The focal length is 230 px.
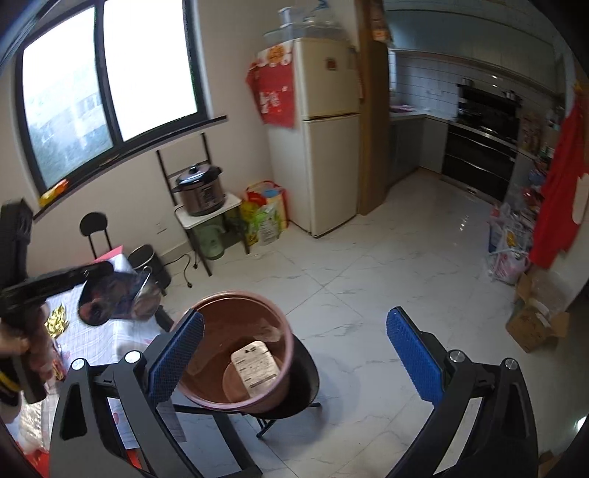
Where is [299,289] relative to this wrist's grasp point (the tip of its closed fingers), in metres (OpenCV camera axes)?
(0.036, 0.235, 1.221)

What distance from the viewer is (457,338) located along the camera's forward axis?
933 millimetres

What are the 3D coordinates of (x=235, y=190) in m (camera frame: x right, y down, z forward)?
(-0.461, -0.439, 1.743)

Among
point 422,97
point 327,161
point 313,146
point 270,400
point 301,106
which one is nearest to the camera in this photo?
point 270,400

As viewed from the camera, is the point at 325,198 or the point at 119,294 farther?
the point at 325,198

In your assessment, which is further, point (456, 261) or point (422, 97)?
point (422, 97)

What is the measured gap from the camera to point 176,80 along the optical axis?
1141 millimetres

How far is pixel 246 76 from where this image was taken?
130.0 centimetres

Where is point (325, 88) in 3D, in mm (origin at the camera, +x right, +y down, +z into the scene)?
(185, -909, 1075)

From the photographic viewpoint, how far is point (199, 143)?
4.540 ft

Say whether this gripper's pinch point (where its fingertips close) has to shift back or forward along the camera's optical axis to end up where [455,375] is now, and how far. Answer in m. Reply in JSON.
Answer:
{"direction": "back", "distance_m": 0.077}

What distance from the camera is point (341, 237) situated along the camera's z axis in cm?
169.5

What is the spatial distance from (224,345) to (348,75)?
1.54 meters

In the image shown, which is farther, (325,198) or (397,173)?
(397,173)

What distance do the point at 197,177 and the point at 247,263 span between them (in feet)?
2.27

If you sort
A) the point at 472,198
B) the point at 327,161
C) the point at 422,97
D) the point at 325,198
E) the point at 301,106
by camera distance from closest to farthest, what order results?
1. the point at 301,106
2. the point at 327,161
3. the point at 325,198
4. the point at 472,198
5. the point at 422,97

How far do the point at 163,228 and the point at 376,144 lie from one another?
1739mm

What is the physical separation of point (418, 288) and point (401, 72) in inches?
122.87

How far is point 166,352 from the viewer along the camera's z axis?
73 millimetres

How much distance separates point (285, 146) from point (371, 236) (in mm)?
918

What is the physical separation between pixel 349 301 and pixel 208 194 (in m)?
1.02

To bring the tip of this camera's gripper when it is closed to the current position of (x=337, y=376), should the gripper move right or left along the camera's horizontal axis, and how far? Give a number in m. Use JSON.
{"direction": "right", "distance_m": 0.203}

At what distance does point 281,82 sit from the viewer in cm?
111.1

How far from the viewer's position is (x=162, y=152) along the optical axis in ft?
4.07

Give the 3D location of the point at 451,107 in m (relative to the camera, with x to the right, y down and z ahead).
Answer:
(2.136, -1.857, 2.080)

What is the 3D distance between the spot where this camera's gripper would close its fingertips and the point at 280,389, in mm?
359

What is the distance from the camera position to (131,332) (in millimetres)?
351
